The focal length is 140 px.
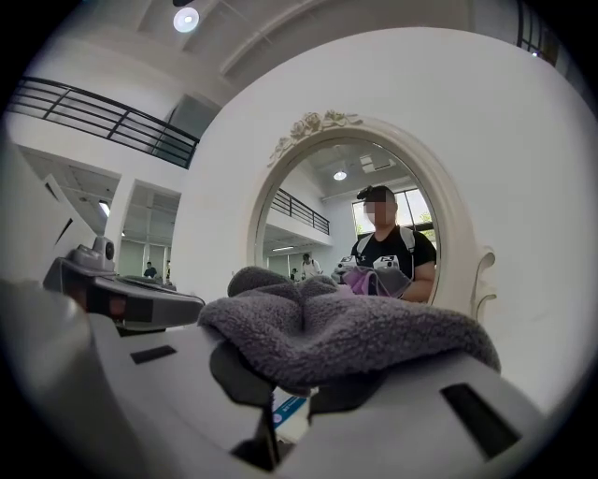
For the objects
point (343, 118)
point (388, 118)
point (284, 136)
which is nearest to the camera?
point (388, 118)

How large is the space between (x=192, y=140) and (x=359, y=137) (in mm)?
3396

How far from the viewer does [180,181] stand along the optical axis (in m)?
1.77

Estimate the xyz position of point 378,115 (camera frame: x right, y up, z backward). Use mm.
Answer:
(177, 281, -239)

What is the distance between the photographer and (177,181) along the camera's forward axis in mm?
1727

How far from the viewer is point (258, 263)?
17.10 inches

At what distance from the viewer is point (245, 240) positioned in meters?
0.42

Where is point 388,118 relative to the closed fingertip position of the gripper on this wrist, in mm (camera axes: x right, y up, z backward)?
(198, 318, -120)

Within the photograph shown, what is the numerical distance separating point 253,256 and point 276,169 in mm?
282

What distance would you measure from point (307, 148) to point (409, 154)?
11.20 inches

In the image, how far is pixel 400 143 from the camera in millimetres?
209

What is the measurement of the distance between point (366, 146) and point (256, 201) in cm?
35.1

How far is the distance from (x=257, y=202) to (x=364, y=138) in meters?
0.35

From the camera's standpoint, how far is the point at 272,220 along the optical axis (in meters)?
3.61

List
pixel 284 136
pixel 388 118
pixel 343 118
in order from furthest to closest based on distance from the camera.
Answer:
pixel 284 136 → pixel 343 118 → pixel 388 118

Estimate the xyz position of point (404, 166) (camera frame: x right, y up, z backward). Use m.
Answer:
(0.214, 0.150, -0.240)

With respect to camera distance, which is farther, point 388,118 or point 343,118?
point 343,118

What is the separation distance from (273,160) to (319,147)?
14.6 cm

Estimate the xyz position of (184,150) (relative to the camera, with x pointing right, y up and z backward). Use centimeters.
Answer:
(-224.4, 169.6, -199.3)

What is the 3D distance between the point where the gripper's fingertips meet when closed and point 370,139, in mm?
367

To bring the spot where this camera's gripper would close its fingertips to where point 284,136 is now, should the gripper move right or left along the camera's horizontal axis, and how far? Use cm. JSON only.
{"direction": "left", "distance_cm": 4.6}

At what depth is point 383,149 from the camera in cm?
26.2

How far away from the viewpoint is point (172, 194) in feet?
5.83

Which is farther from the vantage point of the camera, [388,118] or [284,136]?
[284,136]

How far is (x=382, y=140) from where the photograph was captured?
24.1 cm
